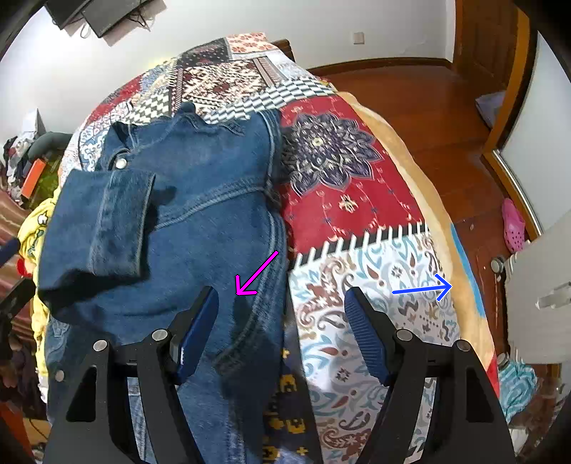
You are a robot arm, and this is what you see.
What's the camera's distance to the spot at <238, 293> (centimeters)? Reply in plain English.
It's 14.5 cm away.
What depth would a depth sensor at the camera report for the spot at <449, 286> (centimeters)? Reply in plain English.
The camera is 13.0 cm from the spot at <449, 286>.
